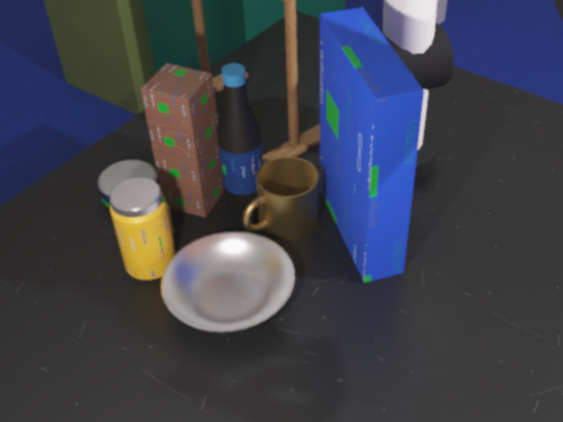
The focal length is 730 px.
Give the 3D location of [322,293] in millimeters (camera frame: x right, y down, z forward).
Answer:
(54, 110, 974)

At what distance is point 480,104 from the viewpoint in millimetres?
1276

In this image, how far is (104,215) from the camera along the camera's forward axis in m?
1.100

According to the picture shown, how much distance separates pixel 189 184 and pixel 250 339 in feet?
0.828

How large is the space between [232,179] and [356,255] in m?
0.208

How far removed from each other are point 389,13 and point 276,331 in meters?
0.452

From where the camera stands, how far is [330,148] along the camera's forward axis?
3.305ft

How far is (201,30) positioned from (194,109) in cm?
31.6

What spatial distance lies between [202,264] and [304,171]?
0.197 metres

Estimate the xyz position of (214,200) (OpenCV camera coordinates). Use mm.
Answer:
(-98, -16, 1103)

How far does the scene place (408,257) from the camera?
1015mm

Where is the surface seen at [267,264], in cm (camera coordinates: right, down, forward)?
(-1.8, 7.2, 99.8)

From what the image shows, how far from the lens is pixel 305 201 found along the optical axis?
1.009 m

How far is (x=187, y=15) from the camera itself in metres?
2.245

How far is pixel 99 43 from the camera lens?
2.550 metres

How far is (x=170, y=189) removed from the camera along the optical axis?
3.536ft

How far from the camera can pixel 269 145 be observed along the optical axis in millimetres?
1207
